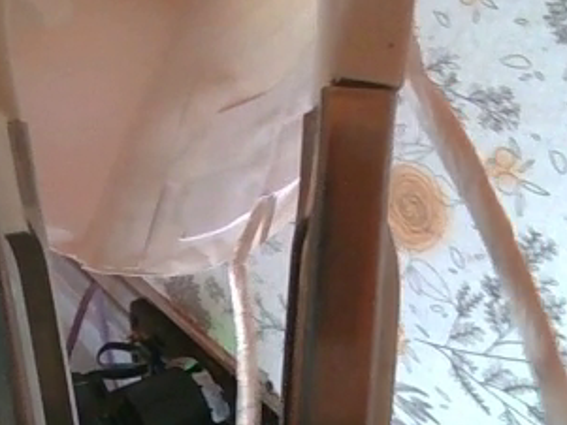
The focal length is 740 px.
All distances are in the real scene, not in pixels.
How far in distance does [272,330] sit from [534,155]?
20.8cm

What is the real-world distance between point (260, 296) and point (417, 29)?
0.20 metres

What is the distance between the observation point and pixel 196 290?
1.655 feet

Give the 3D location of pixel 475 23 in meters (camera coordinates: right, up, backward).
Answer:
(0.070, 0.070, -0.289)

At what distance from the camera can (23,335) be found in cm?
7.2

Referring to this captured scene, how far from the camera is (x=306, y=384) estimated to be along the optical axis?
0.07 meters

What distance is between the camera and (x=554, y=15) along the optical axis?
26.5 centimetres

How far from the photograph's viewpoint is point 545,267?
0.955ft

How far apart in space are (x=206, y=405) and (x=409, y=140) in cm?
24.6

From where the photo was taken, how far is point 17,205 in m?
0.08

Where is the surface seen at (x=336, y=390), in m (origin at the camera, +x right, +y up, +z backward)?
(0.005, -0.017, -0.072)

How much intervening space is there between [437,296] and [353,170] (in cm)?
27.1

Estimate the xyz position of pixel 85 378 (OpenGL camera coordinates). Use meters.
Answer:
(-0.125, -0.106, -0.449)

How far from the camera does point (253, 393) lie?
0.46 meters

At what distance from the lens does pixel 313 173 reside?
0.242 feet

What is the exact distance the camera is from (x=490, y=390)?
0.33m

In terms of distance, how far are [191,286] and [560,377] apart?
0.28m
